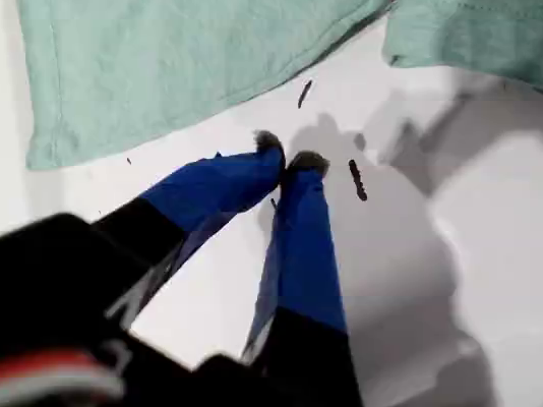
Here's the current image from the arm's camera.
The spot at <216, 41> lies at roughly 218 mm from the camera.
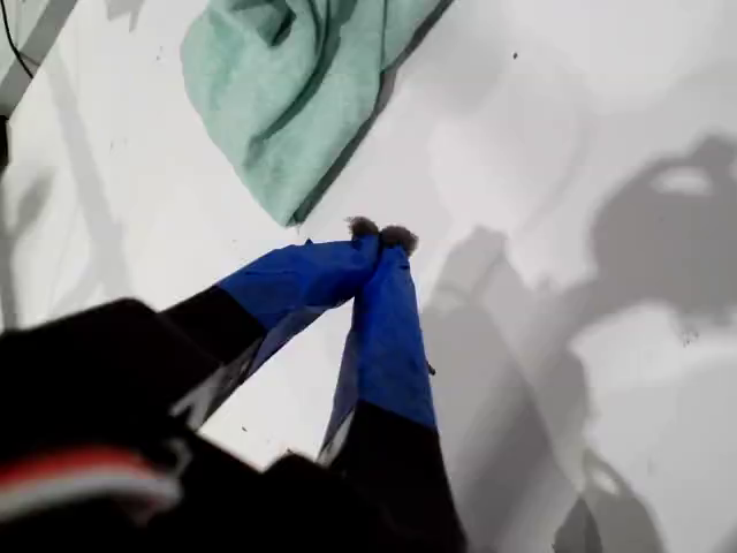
The spot at <569, 286> lies at roughly 240 mm from the camera.
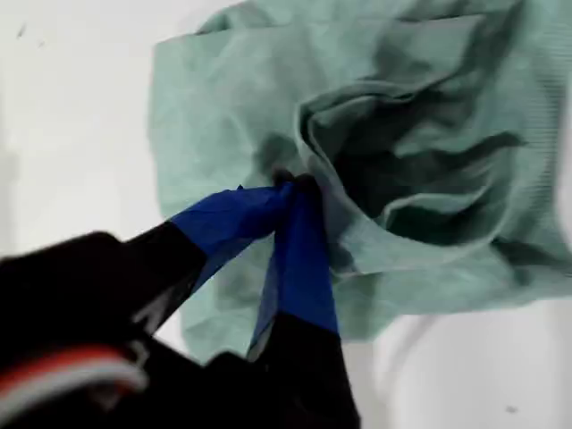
The spot at <60, 172> lies at roughly 287 mm from the camera.
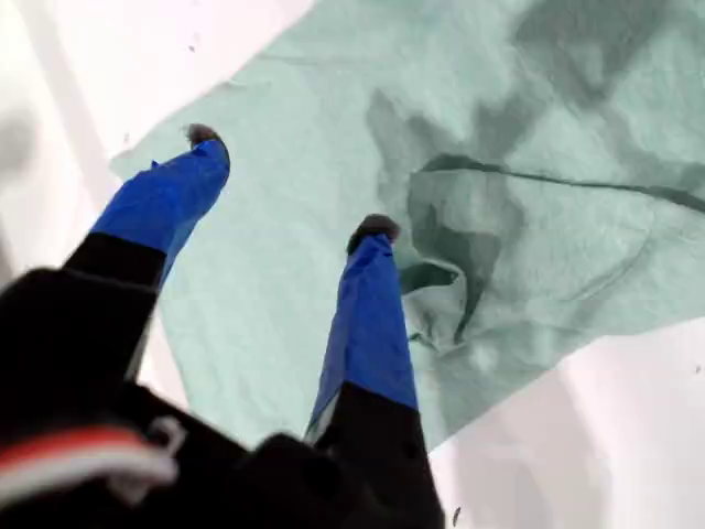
The spot at <602, 510> lies at roughly 267 mm from the camera.
